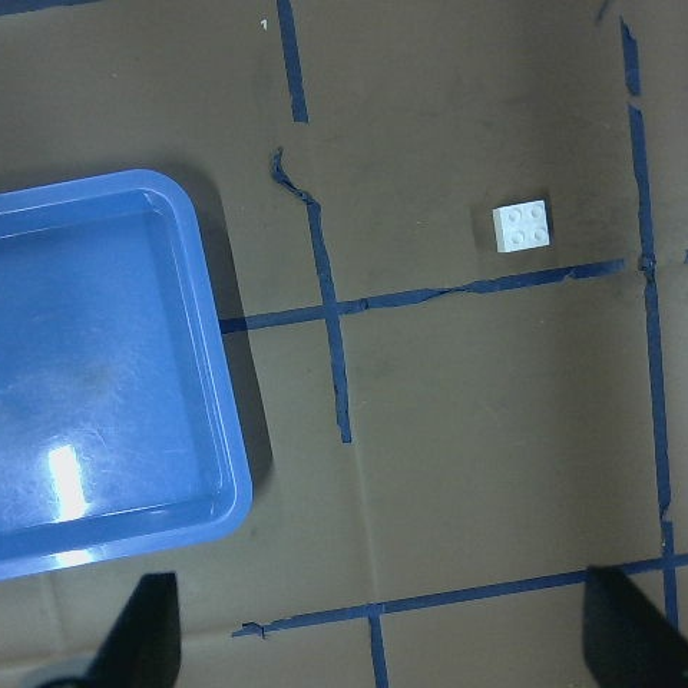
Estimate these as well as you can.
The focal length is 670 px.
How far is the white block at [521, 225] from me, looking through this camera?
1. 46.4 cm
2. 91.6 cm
1.
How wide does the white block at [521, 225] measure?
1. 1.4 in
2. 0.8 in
1.
